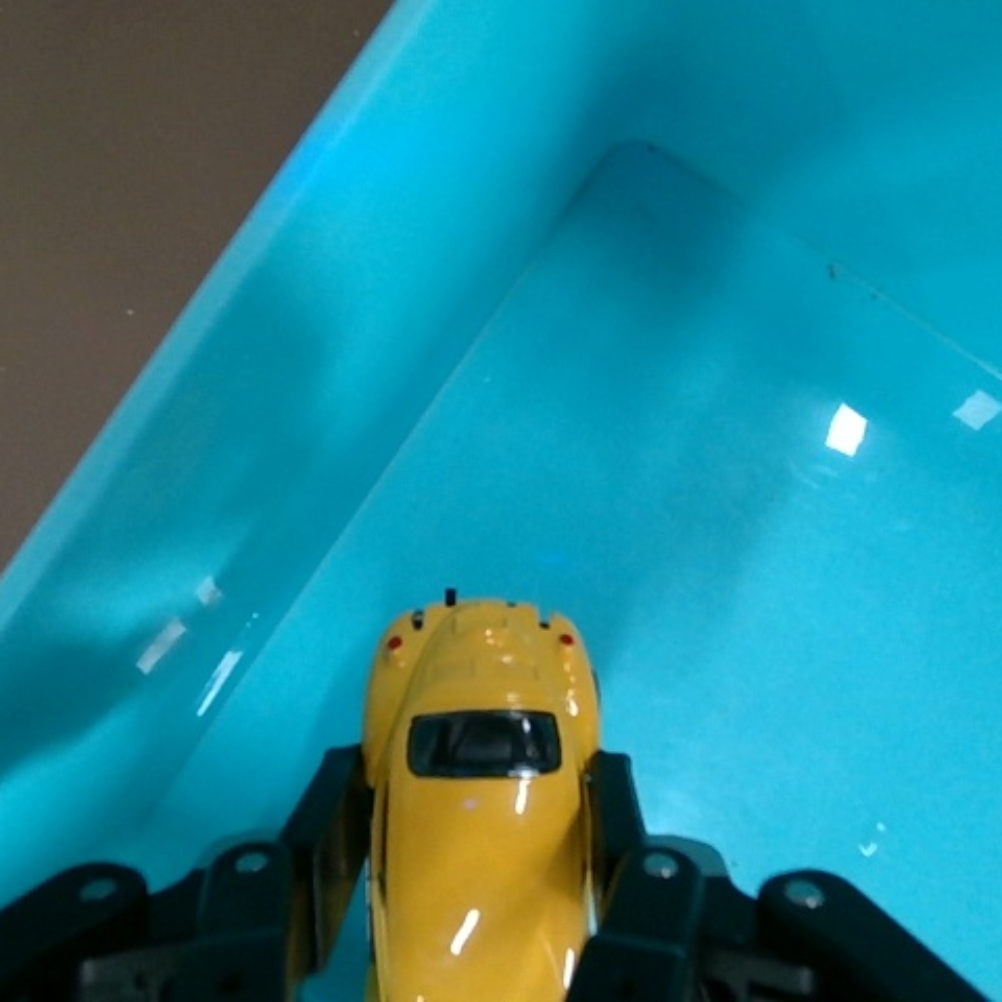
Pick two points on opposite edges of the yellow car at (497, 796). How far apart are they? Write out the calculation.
Physical size ~ 3.7 cm
Edge pixels: (374, 796), (583, 796)
Apparent size = 583 - 374 = 209 px
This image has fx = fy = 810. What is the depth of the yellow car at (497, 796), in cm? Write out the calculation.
Depth = focal length * physical size / apparent size = 810 * 3.7 / 209 = 14.3 cm
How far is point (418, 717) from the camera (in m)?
0.14
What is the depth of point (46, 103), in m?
0.20
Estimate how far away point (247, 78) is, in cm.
20.3
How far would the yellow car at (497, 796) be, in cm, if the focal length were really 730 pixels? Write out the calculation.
Depth = focal length * physical size / apparent size = 730 * 3.7 / 209 = 12.9 cm
